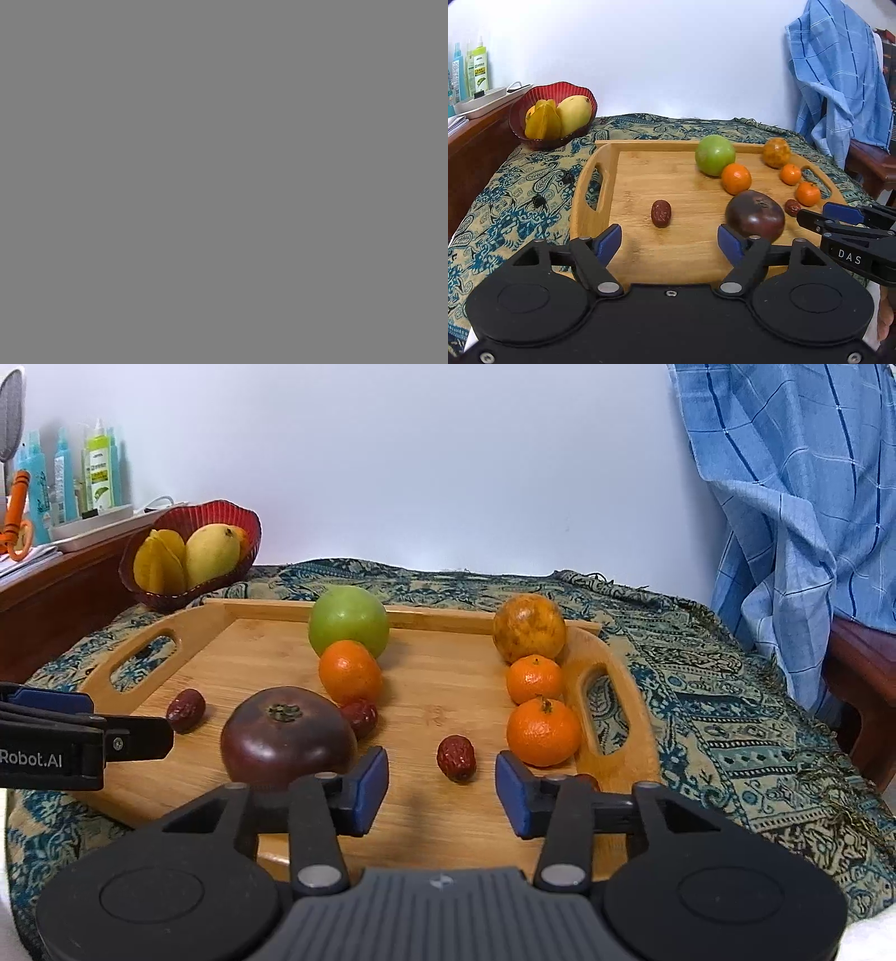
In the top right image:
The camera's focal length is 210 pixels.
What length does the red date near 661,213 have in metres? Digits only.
0.031

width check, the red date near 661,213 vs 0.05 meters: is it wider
no

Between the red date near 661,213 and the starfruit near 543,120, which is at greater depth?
starfruit

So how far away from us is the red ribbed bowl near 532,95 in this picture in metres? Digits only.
0.433

